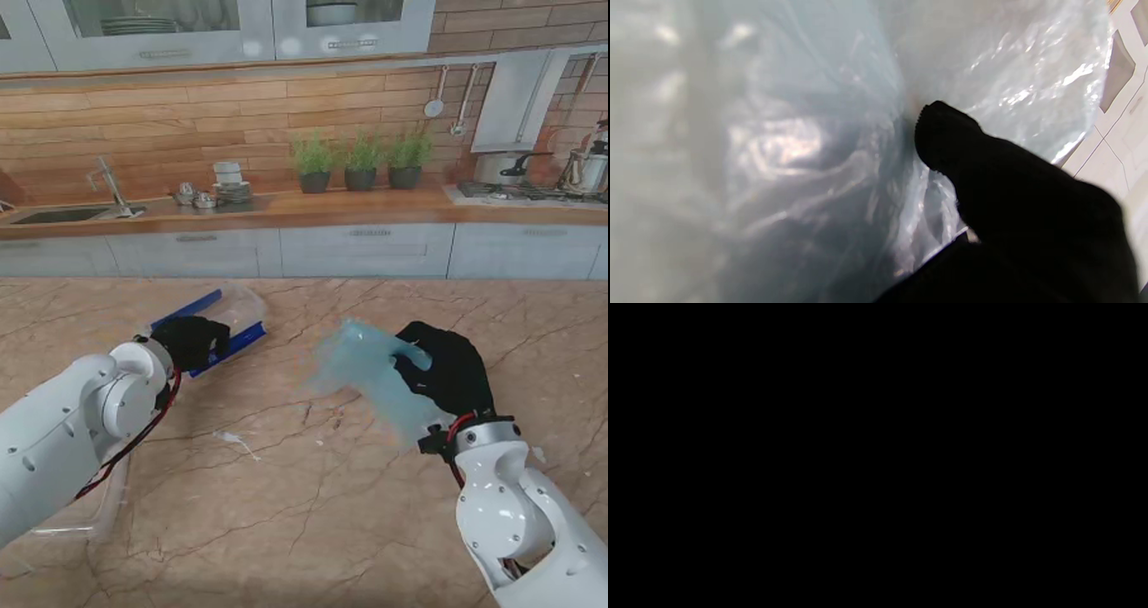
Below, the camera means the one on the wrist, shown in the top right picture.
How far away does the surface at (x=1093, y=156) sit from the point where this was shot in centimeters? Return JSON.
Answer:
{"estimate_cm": 57.7}
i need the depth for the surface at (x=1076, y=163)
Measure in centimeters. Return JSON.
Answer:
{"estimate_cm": 56.4}
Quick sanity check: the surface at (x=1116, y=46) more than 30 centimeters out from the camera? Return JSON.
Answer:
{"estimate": true}
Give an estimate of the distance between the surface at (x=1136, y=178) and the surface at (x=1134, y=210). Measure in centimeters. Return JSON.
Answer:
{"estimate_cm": 8.9}
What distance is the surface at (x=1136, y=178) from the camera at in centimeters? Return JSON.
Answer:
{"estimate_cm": 62.7}
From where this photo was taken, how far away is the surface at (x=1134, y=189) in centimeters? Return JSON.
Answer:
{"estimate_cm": 62.6}
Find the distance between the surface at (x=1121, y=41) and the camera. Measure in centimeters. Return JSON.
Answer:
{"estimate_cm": 62.2}
